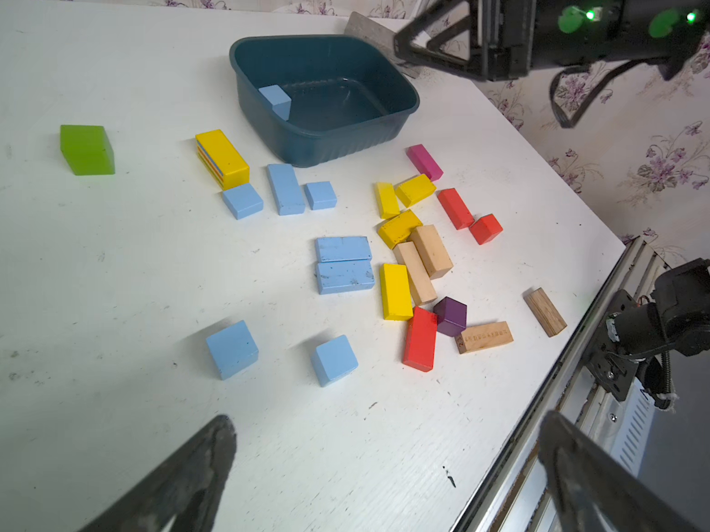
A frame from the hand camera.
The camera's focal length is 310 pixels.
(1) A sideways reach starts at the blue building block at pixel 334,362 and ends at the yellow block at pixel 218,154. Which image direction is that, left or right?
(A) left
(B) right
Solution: A
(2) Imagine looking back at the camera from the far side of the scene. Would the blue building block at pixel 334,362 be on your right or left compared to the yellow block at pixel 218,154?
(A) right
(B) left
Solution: B
